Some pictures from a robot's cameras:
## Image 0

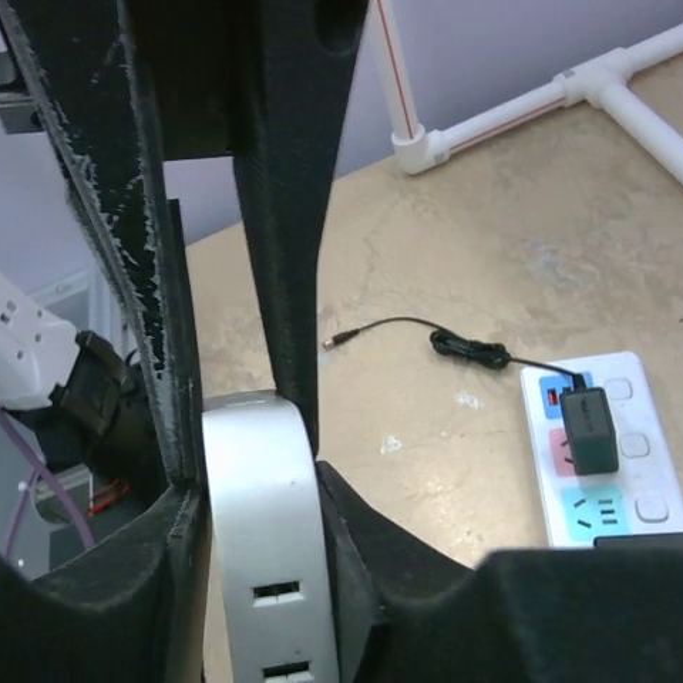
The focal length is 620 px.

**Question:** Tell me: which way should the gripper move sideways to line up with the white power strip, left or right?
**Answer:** Right

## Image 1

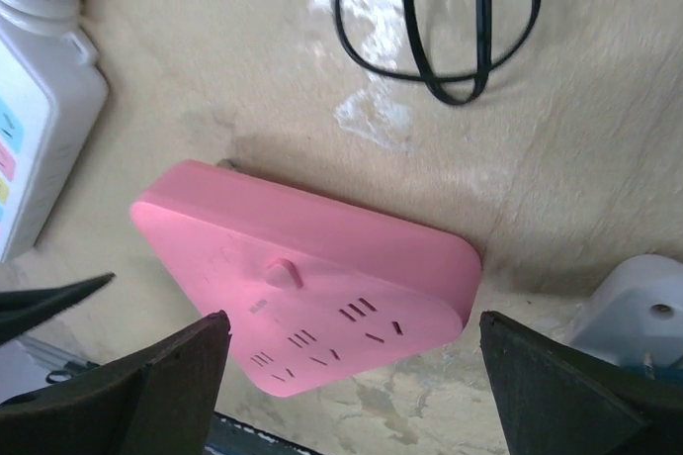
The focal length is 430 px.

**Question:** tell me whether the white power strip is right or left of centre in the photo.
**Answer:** Left

